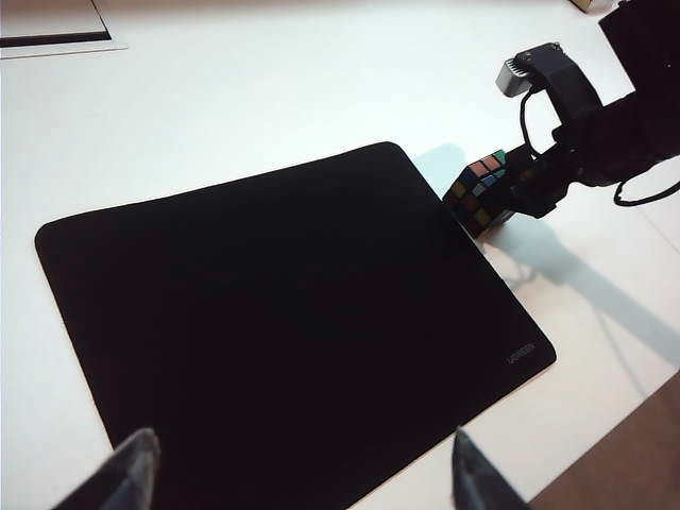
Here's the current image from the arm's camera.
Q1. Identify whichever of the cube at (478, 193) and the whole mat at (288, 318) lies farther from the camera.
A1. cube

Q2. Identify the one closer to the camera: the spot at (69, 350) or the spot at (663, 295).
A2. spot at (69, 350)

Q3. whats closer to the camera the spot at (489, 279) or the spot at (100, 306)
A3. spot at (100, 306)

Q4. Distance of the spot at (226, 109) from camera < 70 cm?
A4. Yep

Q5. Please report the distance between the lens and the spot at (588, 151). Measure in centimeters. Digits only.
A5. 38.4

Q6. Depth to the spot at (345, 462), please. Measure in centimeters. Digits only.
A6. 34.7

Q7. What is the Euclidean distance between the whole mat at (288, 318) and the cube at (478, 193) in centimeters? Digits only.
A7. 22.5

